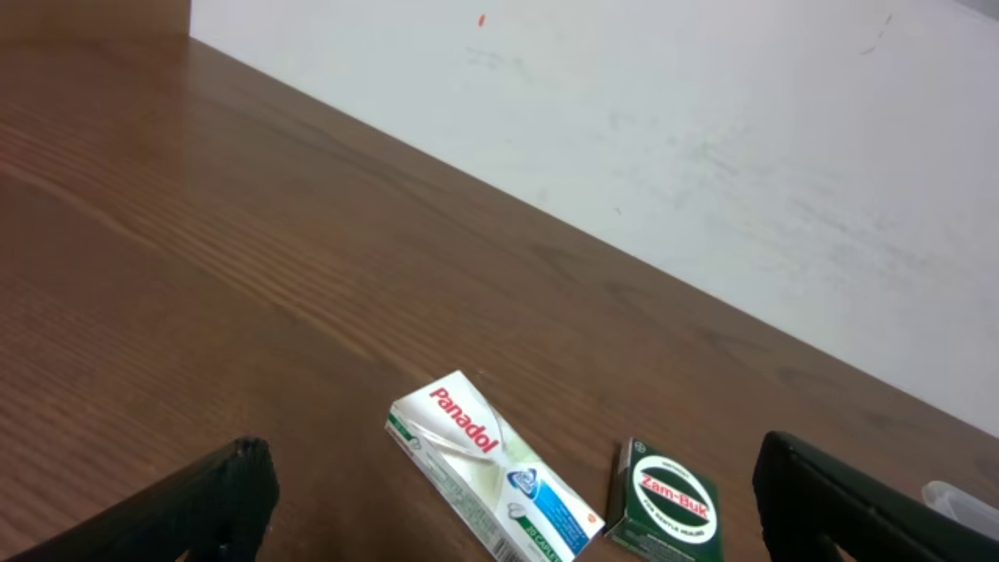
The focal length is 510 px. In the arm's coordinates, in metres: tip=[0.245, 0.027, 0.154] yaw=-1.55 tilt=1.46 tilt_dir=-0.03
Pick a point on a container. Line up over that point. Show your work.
Container: at (965, 498)
Spot straight below the gripper: below the picture
Gap right in the picture ≈ 0.302 m
Gap up in the picture ≈ 0.106 m
Picture right, in the arm's axes = (cos(yaw), sin(yaw)) = (cos(-1.55), sin(-1.55)) = (0.021, -1.000)
Picture up, in the arm's axes = (-sin(yaw), cos(yaw)) = (1.000, 0.021)
Move = gap right × picture right + gap up × picture up = 0.302 × (0.021, -1.000) + 0.106 × (1.000, 0.021) = (0.112, -0.300) m
New position = tip + move = (0.245, 0.027) + (0.112, -0.300) = (0.357, -0.273) m
Length of the move = √(0.112² + (-0.300)²) = 0.320 m
Lined up before moving (within 0.02 m)? 0.320 ≥ 0.02, so no
